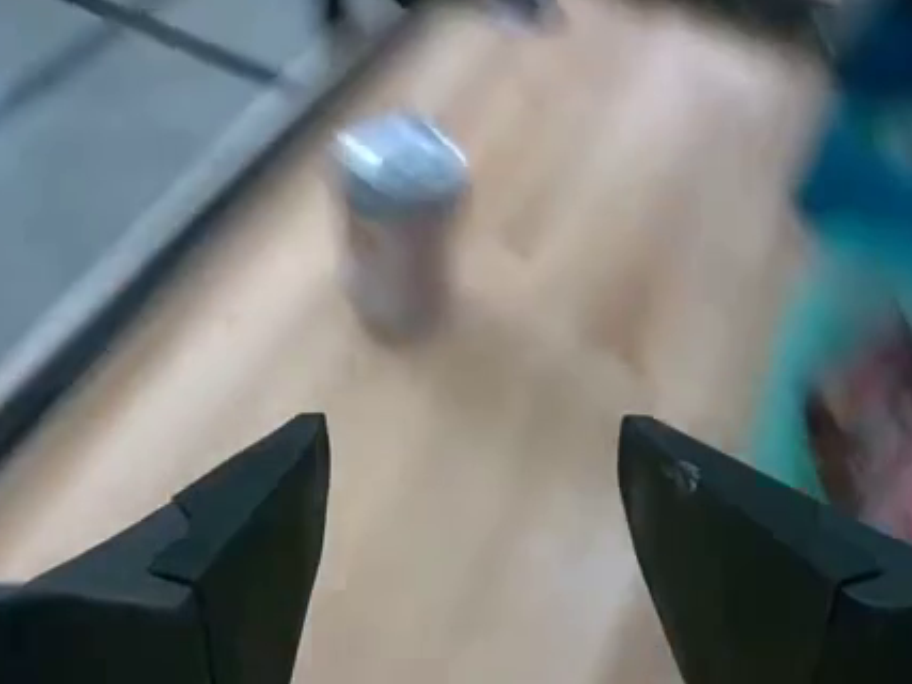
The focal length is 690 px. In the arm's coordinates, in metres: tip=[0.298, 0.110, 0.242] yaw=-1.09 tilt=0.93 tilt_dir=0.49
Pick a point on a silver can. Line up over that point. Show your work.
Silver can: at (402, 165)
Spot straight below the gripper: (445, 672)
Error right in the picture ≈ -0.020 m
Error up in the picture ≈ 0.204 m
Picture right, in the arm's axes = (cos(yaw), sin(yaw)) = (cos(-1.09), sin(-1.09)) = (0.462, -0.887)
Picture up, in the arm's axes = (-sin(yaw), cos(yaw)) = (0.887, 0.462)
Move = error right × picture right + error up × picture up = -0.020 × (0.462, -0.887) + 0.204 × (0.887, 0.462) = (0.172, 0.112) m
New position = tip + move = (0.298, 0.110) + (0.172, 0.112) = (0.470, 0.222) m
Length of the move = √(0.172² + 0.112²) = 0.205 m
Lined up to begin with (within 0.02 m)? 0.205 ≥ 0.02, so no
